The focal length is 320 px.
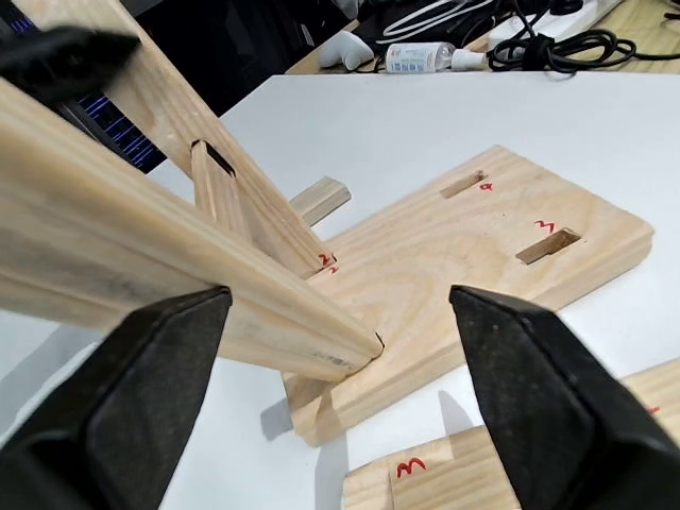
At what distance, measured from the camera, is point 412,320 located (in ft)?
0.601

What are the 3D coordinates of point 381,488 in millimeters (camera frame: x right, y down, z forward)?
(19, 98, 149)

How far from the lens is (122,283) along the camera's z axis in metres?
0.082

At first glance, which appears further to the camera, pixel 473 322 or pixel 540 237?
pixel 540 237

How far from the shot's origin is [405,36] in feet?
1.640

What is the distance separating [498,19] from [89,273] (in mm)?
621

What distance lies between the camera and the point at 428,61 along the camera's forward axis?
44.1 cm

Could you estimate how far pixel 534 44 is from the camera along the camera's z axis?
1.174 ft

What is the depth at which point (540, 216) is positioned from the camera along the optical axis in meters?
0.199

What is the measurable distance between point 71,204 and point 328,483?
0.601 feet

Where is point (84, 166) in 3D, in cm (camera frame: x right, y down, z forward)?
(-5.1, -2.1, 6.4)

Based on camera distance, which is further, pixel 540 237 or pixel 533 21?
pixel 533 21

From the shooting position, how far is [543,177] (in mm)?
216

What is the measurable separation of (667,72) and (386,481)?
1.471 feet

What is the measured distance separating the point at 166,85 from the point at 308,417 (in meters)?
0.198

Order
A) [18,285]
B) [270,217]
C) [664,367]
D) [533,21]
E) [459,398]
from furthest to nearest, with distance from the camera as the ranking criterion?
[533,21] → [270,217] → [459,398] → [664,367] → [18,285]

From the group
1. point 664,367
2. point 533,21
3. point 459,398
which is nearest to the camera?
point 664,367

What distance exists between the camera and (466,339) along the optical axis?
0.094 m

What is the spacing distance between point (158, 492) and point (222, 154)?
183 mm

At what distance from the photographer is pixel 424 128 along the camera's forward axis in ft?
1.231

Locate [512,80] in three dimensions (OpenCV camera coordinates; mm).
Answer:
(198, -223, 371)

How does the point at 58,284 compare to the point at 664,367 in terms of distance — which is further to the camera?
the point at 664,367

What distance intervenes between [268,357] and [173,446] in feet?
0.230
